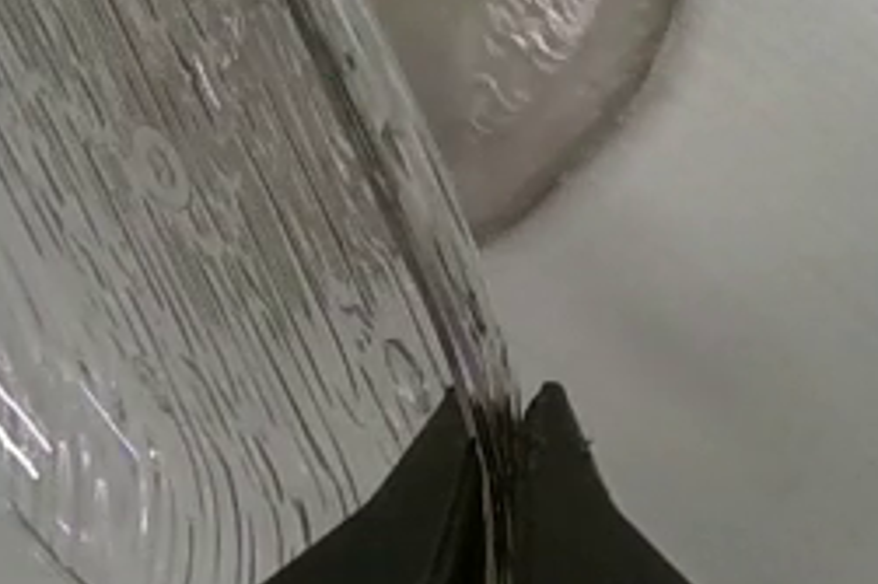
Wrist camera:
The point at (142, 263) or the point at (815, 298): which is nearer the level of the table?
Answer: point at (815, 298)
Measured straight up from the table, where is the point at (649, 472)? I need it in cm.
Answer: 0.0
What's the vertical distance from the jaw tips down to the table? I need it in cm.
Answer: 19.9
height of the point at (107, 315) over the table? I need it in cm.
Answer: 16.0
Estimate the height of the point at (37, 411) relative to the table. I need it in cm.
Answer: 15.7
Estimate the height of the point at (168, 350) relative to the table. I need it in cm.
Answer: 15.9
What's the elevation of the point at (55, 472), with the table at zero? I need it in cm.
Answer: 15.6
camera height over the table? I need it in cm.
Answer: 33.9
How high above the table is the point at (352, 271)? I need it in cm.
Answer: 15.9
